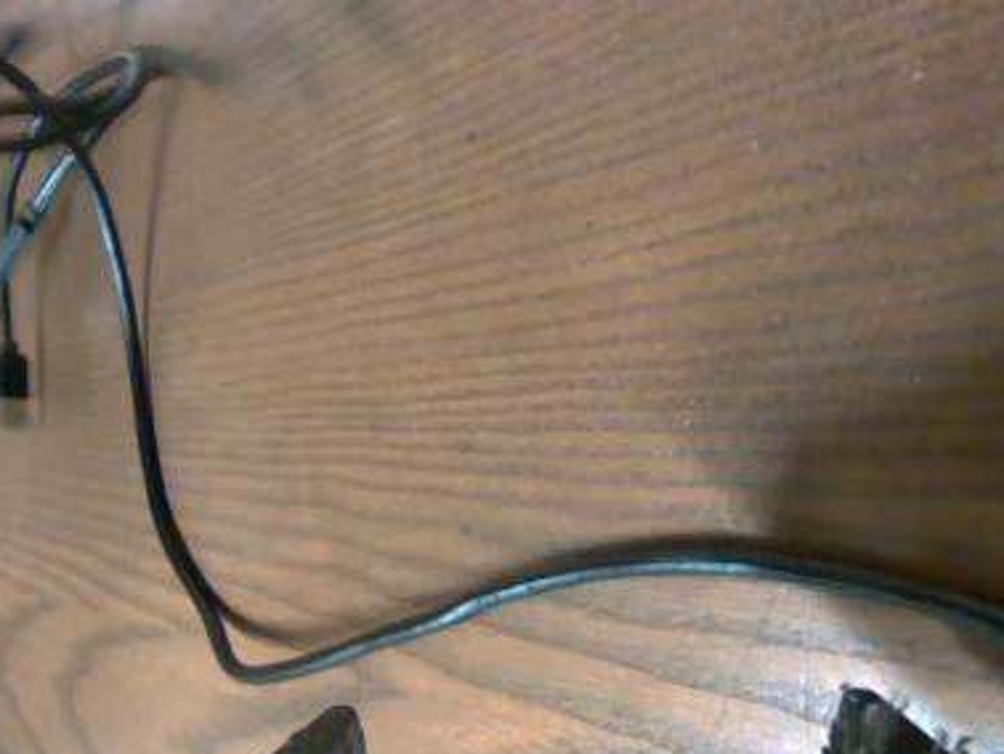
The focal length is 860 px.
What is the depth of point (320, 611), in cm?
21.4
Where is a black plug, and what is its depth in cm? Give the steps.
Location: (6, 362)
Endpoints: (7, 341), (7, 426)
Apparent size = 426 - 341 = 85 px
Physical size ≈ 3.8 cm
Depth = focal length · physical size / apparent size = 860 · 3.8 / 85 = 38.4 cm
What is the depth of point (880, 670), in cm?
12.1
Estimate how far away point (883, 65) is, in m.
0.119
